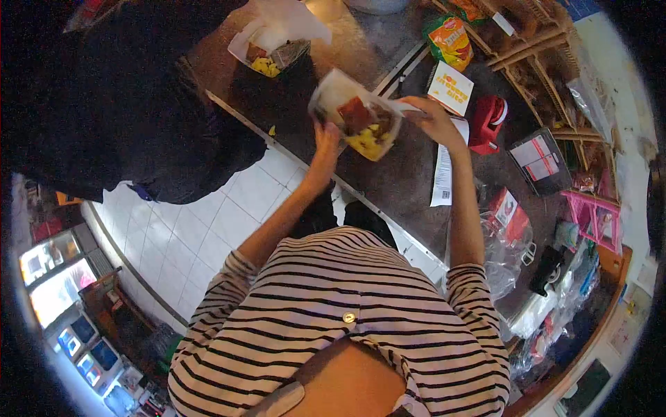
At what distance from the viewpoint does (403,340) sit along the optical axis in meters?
0.160

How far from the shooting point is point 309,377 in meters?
0.132

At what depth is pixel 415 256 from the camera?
1.778 feet

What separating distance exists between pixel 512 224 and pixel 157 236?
86.22 inches

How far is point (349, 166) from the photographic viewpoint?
0.485 m

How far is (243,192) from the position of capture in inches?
50.95

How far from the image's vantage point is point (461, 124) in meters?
0.437

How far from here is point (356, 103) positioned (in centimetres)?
42.1

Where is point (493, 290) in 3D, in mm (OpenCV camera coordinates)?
(443, 237, 460)

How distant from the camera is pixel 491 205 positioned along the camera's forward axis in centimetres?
46.1

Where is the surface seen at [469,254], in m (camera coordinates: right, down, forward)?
(0.227, 0.082, 0.317)

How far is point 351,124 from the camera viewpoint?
42.9 centimetres

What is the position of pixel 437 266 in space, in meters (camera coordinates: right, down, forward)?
(0.280, 0.168, 0.544)
